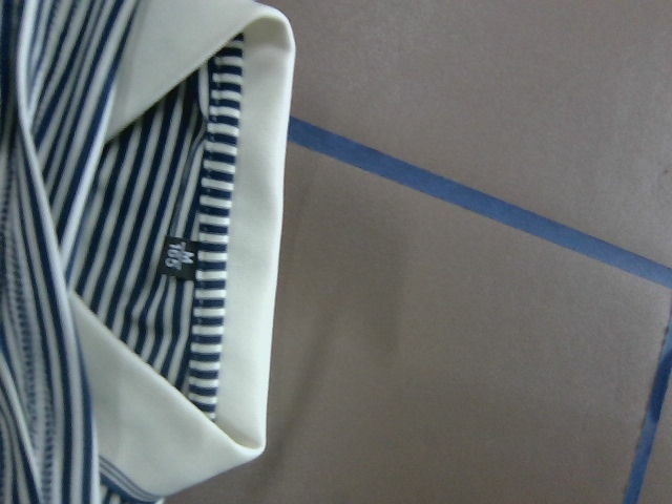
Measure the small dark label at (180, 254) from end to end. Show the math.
True span ≈ 1.4 cm
Edges: (176, 276), (183, 239)
Apparent span = √((183 − 176)² + (276 − 239)²) = 38 px
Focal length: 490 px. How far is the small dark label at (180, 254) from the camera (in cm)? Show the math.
Depth = focal length × true span / apparent span = 490 × 1.4 / 38 = 18.1 cm
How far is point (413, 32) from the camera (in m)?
0.213
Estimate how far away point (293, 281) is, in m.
0.199
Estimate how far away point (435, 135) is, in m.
0.217
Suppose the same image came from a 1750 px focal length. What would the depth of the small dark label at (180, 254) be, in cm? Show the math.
Depth = focal length × true span / apparent span = 1750 × 1.4 / 38 = 64.5 cm
